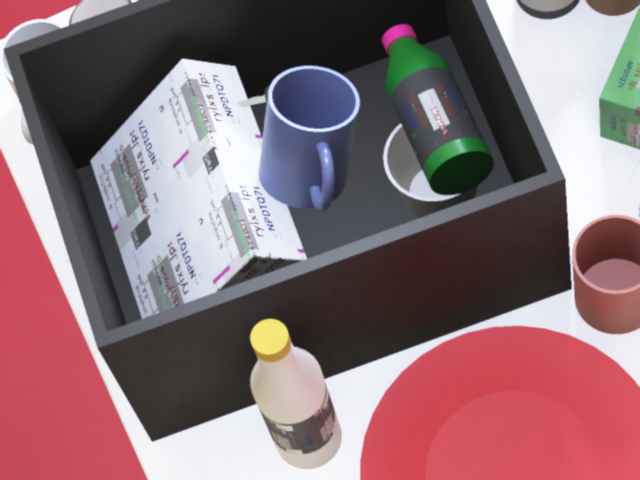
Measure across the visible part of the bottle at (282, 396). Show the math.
True span ≈ 5.8 cm
Opposite edges: (258, 407), (323, 380)
Apparent span = √((323 − 258)² + (407 − 380)²) = 70 px
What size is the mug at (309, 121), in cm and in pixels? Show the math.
True span ≈ 12.2 cm
Opposite edges: (297, 207), (318, 67)
Apparent span = √((318 − 297)² + (207 − 67)²) = 142 px
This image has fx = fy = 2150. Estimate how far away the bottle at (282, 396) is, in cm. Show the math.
Depth = focal length × true span / apparent span = 2150 × 5.8 / 70 = 178.1 cm
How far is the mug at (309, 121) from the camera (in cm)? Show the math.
Depth = focal length × true span / apparent span = 2150 × 12.2 / 142 = 184.7 cm
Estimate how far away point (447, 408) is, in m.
1.891
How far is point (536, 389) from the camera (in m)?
1.889
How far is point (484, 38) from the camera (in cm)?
182.5
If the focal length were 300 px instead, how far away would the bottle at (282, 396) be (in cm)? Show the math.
Depth = focal length × true span / apparent span = 300 × 5.8 / 70 = 24.9 cm
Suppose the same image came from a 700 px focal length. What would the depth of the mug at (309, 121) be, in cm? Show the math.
Depth = focal length × true span / apparent span = 700 × 12.2 / 142 = 60.1 cm
